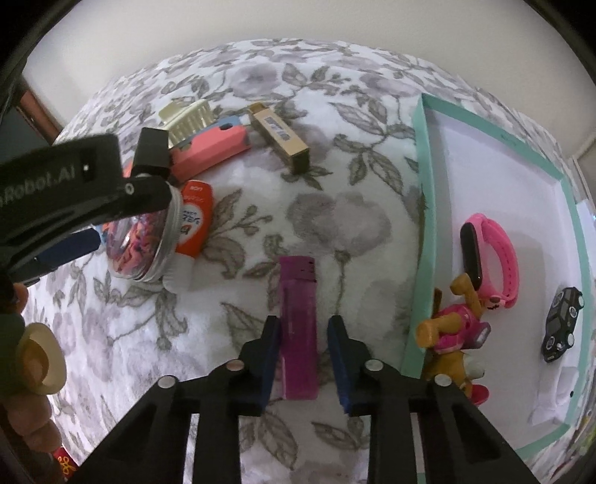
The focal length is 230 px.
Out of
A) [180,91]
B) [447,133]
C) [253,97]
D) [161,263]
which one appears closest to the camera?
[161,263]

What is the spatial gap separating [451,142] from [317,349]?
210 mm

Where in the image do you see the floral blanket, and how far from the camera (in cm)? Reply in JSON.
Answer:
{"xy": [335, 223], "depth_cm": 14.2}

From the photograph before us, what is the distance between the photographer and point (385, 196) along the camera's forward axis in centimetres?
14.6

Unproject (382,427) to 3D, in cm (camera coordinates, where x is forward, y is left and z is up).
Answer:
(4.9, -2.3, -4.6)

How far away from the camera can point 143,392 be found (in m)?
0.114

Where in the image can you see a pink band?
(487, 257)

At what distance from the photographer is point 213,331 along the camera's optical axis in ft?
0.415

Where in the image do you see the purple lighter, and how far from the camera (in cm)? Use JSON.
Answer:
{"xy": [298, 327], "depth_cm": 11.5}

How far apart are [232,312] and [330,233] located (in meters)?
0.077

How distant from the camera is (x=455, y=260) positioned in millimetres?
128

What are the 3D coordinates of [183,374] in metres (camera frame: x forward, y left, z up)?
(0.119, 0.075, -0.071)

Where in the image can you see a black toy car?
(562, 323)

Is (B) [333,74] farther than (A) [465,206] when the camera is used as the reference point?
Yes

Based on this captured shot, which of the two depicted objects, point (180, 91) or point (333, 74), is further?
point (180, 91)

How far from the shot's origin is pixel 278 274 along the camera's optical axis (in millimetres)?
135

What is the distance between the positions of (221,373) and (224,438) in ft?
0.093

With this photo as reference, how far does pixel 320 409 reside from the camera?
11.0 centimetres

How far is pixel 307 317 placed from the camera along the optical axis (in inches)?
4.58

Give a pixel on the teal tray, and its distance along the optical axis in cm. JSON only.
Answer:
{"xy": [428, 208], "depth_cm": 11.7}

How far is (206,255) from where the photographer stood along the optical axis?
141 millimetres

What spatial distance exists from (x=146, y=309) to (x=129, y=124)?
0.273 metres

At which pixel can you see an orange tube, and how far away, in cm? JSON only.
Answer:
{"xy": [196, 220], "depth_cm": 13.2}
